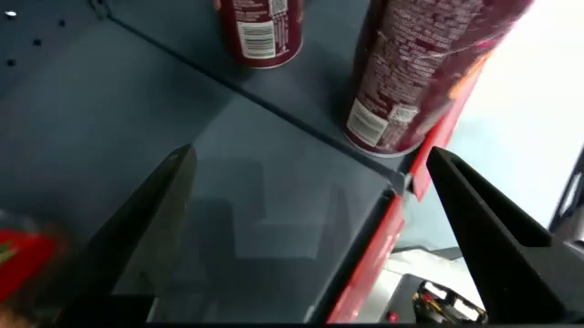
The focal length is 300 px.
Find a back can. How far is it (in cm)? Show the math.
Pixel: (260, 33)
Endpoints: (224, 34), (302, 34)
Size in the image = 302 - 224 = 78 px
Actual size ~ 6.2 cm
Distance = focal length * actual size / size in the image = 300 * 6.2 / 78 = 23.8 cm
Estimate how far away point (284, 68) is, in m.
0.250
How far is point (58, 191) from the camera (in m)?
0.209
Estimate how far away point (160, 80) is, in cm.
24.5
